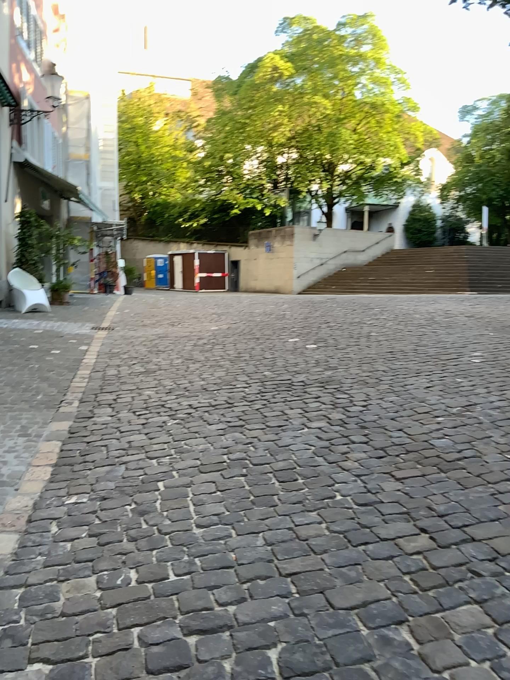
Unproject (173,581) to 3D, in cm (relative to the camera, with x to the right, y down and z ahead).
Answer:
(-33, 100, 227)

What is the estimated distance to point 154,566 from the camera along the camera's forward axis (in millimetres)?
2389

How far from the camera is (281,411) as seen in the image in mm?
4570

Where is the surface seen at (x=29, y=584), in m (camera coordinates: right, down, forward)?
(-0.91, 1.02, 2.28)

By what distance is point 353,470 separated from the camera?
340 centimetres

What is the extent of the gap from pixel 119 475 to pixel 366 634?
186cm

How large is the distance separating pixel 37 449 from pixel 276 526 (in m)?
1.93

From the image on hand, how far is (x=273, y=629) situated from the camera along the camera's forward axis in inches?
78.0

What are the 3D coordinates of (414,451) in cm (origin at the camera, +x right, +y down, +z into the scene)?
(104, 77, 367)

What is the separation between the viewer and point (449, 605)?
211 centimetres

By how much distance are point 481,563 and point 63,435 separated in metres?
2.92

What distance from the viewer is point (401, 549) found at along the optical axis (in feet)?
8.18

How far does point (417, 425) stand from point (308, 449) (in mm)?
957

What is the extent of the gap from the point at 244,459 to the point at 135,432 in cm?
98

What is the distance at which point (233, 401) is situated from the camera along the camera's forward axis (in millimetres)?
4887

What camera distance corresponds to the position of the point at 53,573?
2354 mm

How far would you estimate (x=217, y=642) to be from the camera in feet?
6.30
